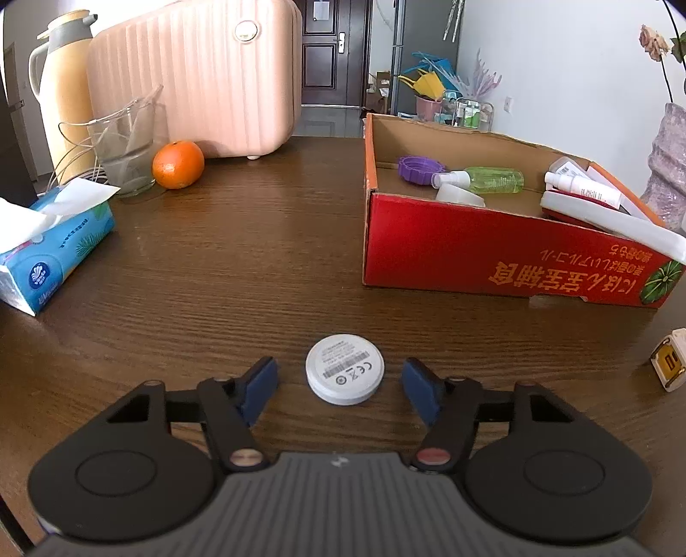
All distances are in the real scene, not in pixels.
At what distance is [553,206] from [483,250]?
181 mm

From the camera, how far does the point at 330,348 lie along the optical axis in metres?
0.169

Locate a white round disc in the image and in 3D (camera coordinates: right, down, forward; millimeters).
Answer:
[345,375], at (2, 45, 157)

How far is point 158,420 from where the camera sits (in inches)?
2.76

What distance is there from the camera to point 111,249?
0.807 feet

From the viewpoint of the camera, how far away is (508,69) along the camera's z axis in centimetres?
132.9

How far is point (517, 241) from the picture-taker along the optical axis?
0.178 meters

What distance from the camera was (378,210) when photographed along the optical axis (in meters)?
0.174

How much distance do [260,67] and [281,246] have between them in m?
0.229

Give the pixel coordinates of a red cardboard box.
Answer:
[493, 253]

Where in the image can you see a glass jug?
(124, 150)

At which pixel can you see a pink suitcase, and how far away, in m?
(206, 73), 0.297 m

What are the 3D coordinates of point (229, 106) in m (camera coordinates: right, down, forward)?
(-0.137, -0.220, 0.331)

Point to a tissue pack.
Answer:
(47, 253)

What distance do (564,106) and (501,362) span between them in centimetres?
133.1

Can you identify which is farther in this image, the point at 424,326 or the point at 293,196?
the point at 293,196

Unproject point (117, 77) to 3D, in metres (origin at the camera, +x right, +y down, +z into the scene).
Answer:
(-0.299, -0.278, 0.279)

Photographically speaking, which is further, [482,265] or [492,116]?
[492,116]

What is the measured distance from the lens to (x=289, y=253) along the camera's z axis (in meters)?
0.245

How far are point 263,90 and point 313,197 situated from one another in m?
0.154

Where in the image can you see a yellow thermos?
[55, 85]

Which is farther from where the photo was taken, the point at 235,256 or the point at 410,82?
the point at 410,82

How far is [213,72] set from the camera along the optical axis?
11.72 inches
